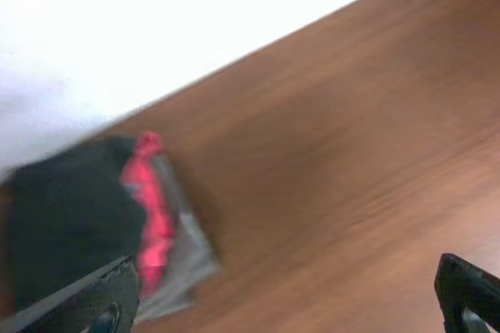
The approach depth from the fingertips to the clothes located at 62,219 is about 252mm.
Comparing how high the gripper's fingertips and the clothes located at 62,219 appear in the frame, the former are lower.
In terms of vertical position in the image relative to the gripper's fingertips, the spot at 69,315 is further down.
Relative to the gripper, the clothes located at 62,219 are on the left.
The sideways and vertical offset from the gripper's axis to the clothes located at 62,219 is 295mm to the left and 169mm down.
